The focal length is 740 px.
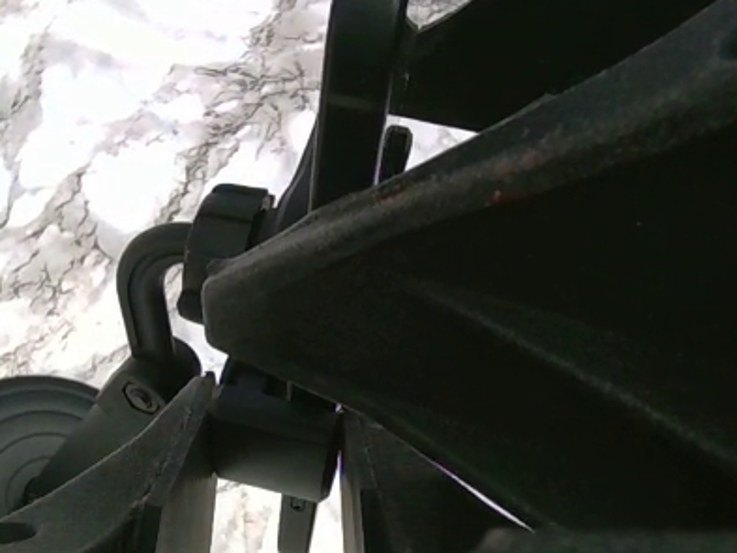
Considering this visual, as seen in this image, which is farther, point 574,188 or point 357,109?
point 357,109

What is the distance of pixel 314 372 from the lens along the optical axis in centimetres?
9.8

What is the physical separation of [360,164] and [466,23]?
61 millimetres

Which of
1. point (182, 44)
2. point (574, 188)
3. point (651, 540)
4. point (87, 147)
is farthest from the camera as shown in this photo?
point (182, 44)

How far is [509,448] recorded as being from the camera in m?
0.09

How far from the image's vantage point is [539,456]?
0.268 feet

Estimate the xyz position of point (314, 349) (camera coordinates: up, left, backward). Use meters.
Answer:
(-0.010, 0.007, -0.096)

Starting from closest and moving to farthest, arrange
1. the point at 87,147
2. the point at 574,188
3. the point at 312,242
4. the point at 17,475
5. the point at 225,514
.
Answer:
the point at 574,188 → the point at 312,242 → the point at 17,475 → the point at 225,514 → the point at 87,147

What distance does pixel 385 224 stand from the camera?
7.9 cm

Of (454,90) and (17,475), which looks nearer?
(454,90)

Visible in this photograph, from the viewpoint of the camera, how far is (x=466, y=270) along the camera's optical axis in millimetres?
77

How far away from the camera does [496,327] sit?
0.253 feet

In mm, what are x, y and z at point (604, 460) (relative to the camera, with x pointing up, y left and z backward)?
(-19, -24, -76)

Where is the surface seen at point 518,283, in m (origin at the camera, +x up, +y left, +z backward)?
(-0.001, -0.015, -0.075)

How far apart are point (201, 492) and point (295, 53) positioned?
0.42 meters

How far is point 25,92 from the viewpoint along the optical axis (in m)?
0.36

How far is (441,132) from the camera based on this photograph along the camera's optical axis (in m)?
0.54

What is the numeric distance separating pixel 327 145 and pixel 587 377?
0.05m

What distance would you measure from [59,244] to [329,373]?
28.8 centimetres

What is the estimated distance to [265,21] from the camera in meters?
0.48

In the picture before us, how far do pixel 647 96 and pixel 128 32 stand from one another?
16.22 inches

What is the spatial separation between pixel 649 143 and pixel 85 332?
31.9 centimetres

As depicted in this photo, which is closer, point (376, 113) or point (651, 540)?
point (651, 540)
